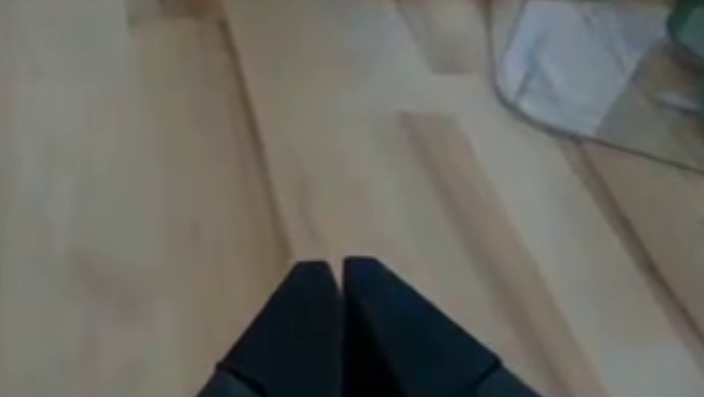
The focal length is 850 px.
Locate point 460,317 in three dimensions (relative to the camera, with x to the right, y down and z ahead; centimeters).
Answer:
(3.5, 4.0, 29.6)

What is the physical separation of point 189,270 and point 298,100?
10.9cm

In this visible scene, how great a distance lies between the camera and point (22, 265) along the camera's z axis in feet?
0.83

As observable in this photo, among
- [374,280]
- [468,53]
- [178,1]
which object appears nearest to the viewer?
[374,280]

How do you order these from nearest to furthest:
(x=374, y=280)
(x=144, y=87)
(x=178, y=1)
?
(x=374, y=280) → (x=144, y=87) → (x=178, y=1)

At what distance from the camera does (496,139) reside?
1.239ft

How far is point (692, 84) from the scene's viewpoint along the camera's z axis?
45.7cm

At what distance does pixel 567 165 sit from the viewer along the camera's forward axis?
0.38m

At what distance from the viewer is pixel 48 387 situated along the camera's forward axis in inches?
9.04

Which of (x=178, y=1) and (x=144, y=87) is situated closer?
(x=144, y=87)

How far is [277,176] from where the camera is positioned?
1.049ft

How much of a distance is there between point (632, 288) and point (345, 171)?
11.4 cm

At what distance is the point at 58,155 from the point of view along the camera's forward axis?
29.2 cm

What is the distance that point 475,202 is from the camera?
13.48 inches

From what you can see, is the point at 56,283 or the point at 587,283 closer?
the point at 56,283

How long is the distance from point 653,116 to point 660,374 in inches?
6.27

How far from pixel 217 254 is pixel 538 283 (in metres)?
0.12

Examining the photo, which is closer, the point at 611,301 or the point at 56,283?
the point at 56,283

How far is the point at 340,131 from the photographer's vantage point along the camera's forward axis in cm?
34.9

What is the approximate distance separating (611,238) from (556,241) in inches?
1.02

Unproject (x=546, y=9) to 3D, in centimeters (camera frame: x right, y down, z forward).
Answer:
(10.4, -10.4, 47.9)

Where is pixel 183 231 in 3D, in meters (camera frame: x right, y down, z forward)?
(-0.058, 0.011, 0.286)

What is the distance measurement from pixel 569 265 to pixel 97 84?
0.634ft
